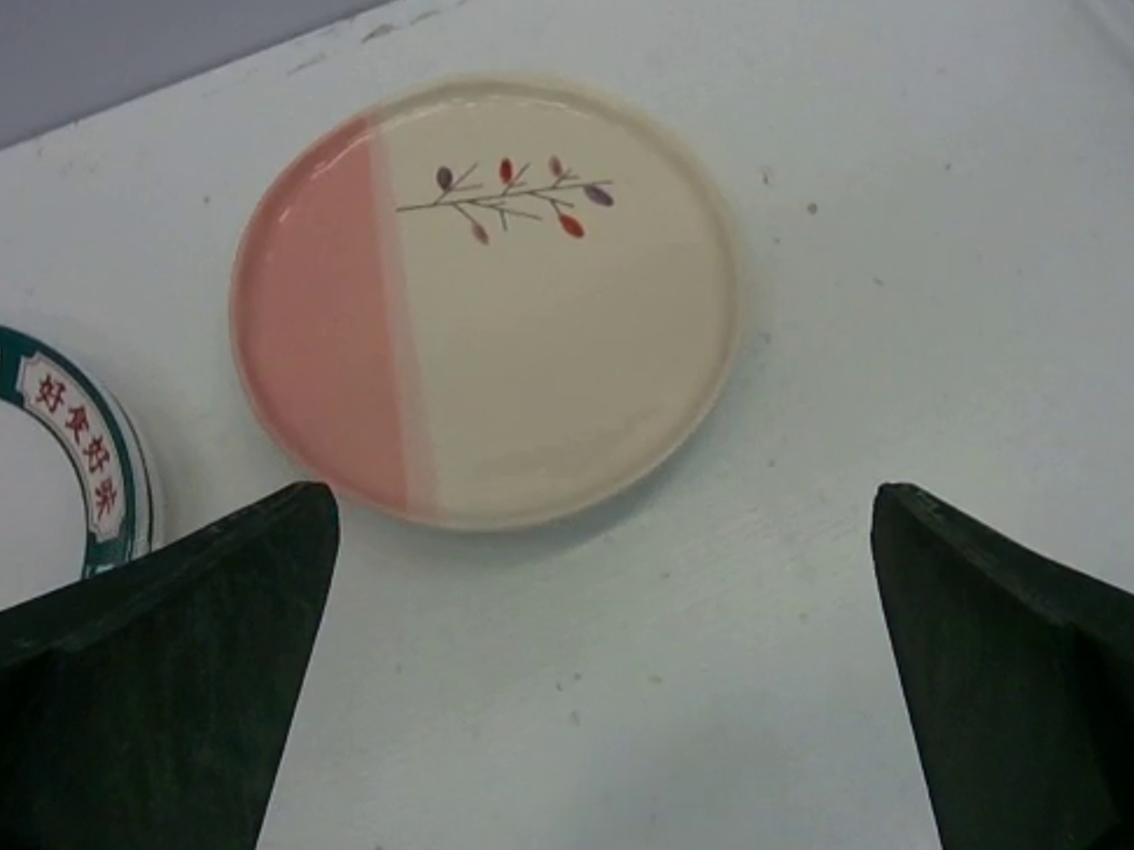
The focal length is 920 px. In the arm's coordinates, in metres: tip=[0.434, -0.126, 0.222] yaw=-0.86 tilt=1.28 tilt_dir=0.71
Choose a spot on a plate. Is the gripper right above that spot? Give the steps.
Plate: pixel (486, 286)
Where the gripper would land: (633, 666)
Gap right in the image: about -0.065 m
Gap up in the image: about 0.164 m
Image right, in the arm's axes = (cos(yaw), sin(yaw)) = (cos(-0.86), sin(-0.86)) = (0.652, -0.758)
Image up, in the arm's axes = (-sin(yaw), cos(yaw)) = (0.758, 0.652)
Move = gap right * image right + gap up * image up = -0.065 * (0.652, -0.758) + 0.164 * (0.758, 0.652) = (0.082, 0.156) m
Goal = tip + move = (0.434, -0.126) + (0.082, 0.156) = (0.516, 0.030) m
Distance to move = sqrt(0.082^2 + 0.156^2) = 0.176 m
Lined up (within 0.02 m)? 0.176 >= 0.02, so no
